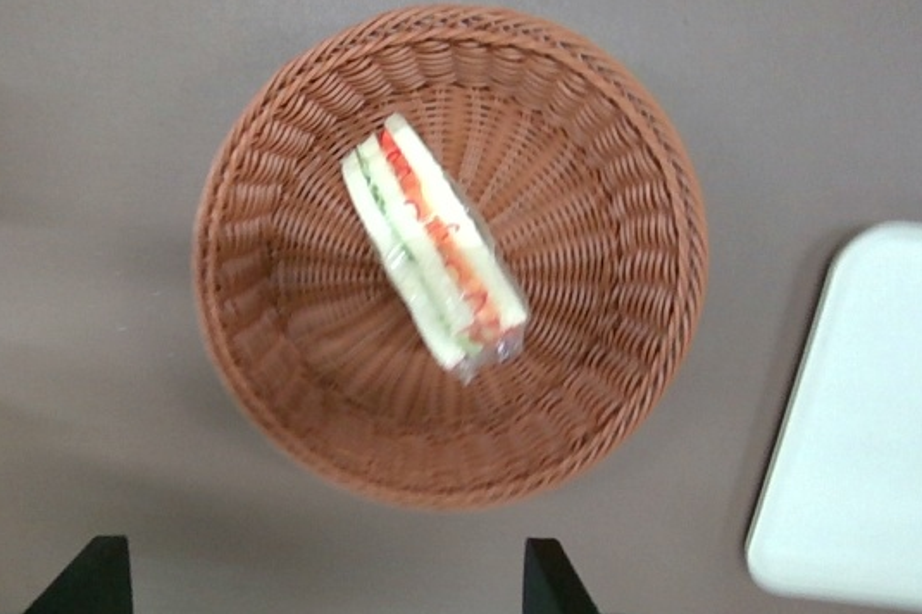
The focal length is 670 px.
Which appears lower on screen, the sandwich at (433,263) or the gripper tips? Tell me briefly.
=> In the picture, the gripper tips appear lower than the sandwich at (433,263).
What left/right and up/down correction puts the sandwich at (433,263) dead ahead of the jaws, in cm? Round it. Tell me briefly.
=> 4 cm to the right and 6 cm up.
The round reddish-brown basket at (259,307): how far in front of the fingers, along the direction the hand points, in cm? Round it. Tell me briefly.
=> Something like 27 cm.
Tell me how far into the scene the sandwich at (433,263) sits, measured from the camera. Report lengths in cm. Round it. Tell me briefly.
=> I'd estimate 33 cm.
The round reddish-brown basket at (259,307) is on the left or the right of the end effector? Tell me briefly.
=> From what I can see, left.
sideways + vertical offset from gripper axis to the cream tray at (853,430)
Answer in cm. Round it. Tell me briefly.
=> You'd move 34 cm to the right and 6 cm down.
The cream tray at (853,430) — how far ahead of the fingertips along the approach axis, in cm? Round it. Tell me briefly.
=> Around 28 cm forward.
